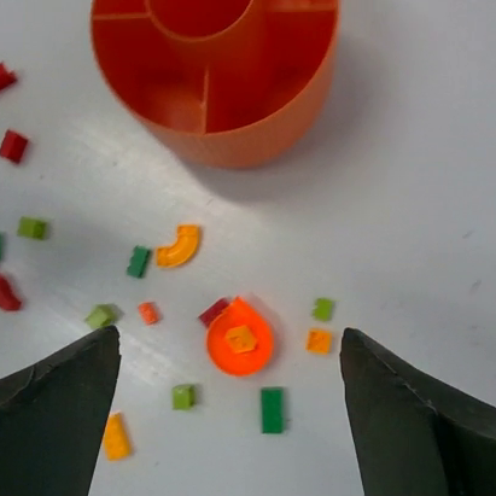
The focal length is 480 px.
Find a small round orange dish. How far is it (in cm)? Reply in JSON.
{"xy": [241, 363], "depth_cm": 33.6}
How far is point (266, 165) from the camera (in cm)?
35.8
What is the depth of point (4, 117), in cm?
39.3
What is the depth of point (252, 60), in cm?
29.0
